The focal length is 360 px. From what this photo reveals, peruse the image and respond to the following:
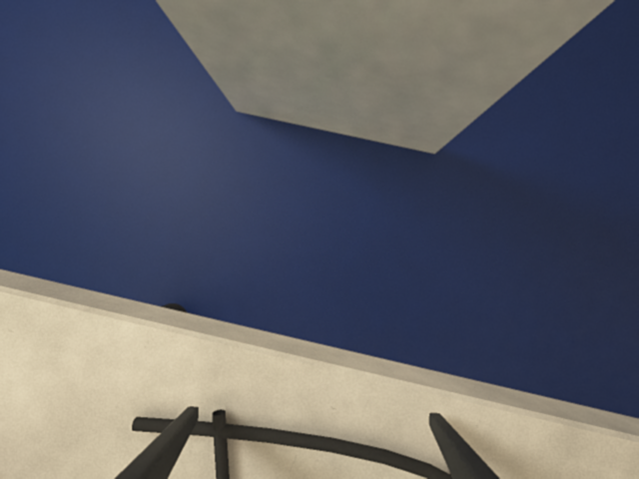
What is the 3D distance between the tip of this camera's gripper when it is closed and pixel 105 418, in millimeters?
95

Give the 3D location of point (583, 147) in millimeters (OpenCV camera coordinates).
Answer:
(716, -250, 981)

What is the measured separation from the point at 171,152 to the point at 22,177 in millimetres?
435

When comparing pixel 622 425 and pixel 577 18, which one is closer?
pixel 622 425

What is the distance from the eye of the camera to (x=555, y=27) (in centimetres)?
41.9

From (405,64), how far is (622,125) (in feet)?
2.613

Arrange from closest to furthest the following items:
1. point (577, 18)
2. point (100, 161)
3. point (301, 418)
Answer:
1. point (301, 418)
2. point (577, 18)
3. point (100, 161)

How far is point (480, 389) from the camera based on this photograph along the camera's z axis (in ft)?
0.564

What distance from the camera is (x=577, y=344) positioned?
978 mm

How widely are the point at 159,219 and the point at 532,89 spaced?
1.091m

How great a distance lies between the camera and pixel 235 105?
0.962 m

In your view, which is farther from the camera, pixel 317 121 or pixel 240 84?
pixel 317 121

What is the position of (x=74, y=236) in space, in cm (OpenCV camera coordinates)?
(-69.5, -1.0, 102.6)

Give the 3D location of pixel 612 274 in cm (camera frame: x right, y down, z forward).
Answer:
(79.1, 9.6, 97.7)

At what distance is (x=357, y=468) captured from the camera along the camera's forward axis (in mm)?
159

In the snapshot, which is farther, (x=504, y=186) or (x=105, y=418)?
(x=504, y=186)

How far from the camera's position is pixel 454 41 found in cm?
48.6

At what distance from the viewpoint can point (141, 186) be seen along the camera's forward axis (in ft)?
3.348

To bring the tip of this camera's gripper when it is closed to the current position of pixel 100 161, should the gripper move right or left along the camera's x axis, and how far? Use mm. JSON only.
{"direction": "left", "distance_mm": 618}

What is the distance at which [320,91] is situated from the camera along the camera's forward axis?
2.451 ft

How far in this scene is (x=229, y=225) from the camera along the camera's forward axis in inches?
39.82

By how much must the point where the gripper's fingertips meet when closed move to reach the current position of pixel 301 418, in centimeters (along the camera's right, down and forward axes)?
(-0.6, 0.5, 0.8)

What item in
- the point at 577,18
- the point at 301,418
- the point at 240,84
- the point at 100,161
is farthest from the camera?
the point at 100,161

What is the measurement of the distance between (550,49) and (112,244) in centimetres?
107.4

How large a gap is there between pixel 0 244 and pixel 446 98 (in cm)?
123.1

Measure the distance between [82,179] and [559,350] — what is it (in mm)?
1405
